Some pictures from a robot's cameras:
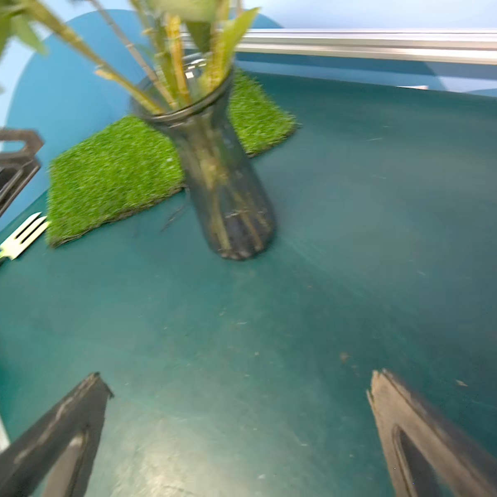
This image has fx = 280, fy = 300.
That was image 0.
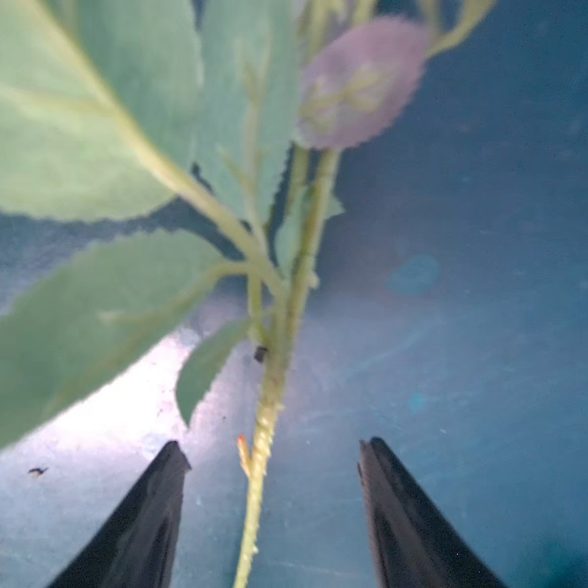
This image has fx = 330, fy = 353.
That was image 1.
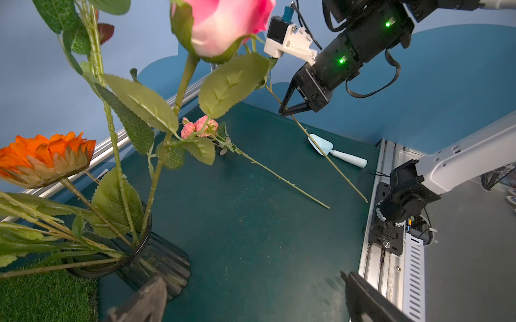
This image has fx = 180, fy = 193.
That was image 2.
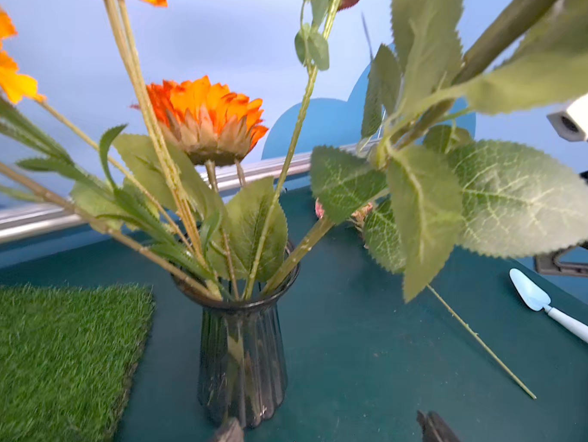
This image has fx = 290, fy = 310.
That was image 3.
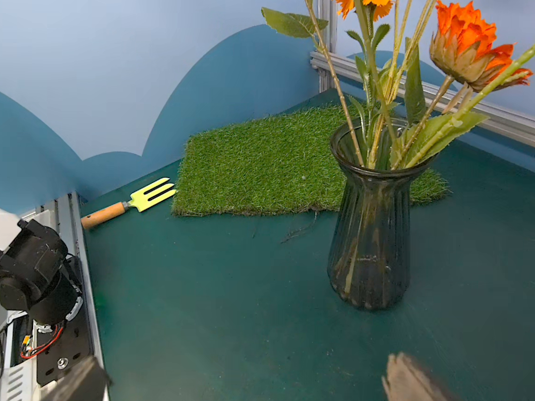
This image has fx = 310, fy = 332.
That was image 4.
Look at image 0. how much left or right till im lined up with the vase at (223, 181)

left: 13 millimetres

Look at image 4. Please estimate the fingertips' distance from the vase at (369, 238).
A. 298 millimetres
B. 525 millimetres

A

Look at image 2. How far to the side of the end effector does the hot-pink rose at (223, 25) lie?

left: 15 millimetres

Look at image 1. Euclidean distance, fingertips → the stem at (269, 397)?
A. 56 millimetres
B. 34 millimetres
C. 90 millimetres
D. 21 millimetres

B

